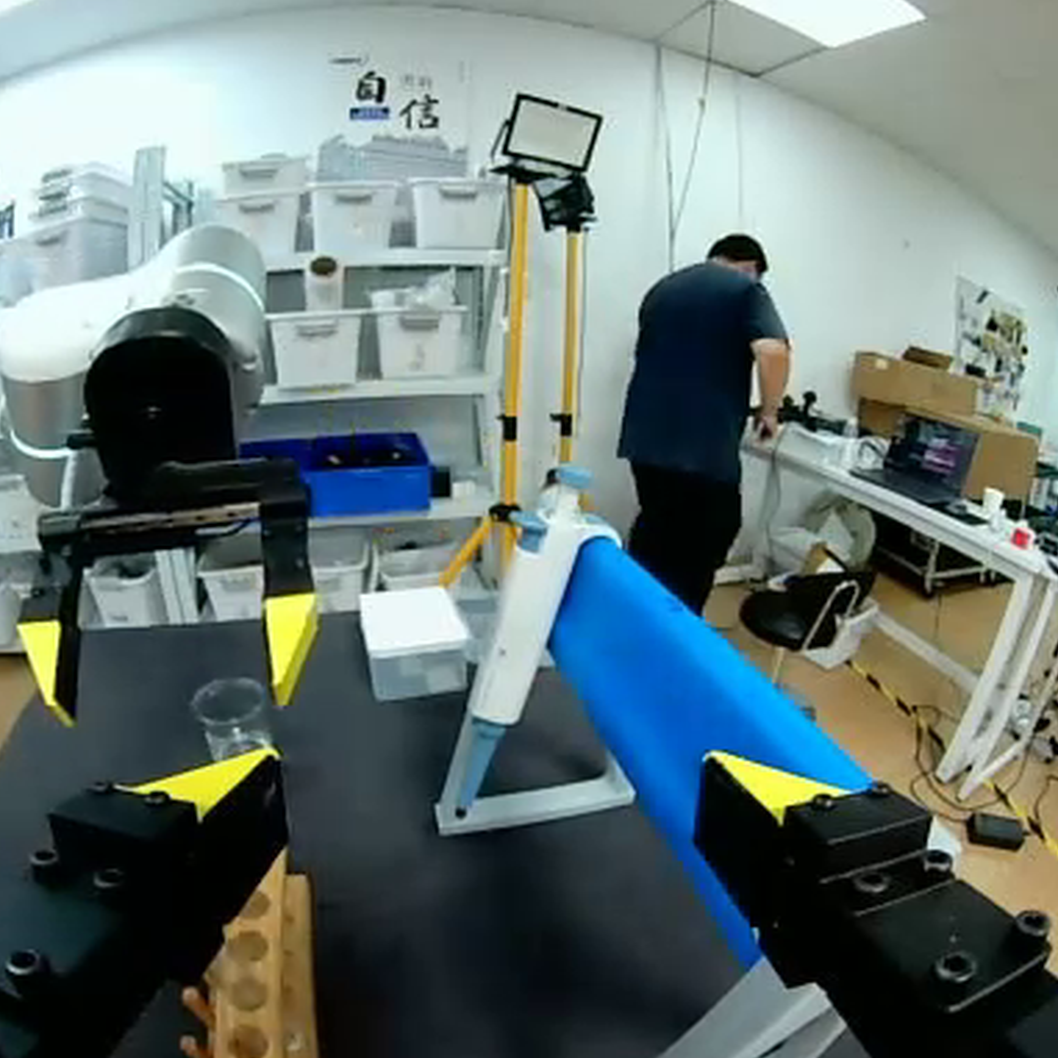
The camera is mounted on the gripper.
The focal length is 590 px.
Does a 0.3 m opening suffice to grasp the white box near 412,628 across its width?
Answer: yes
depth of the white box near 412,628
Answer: 0.609 m
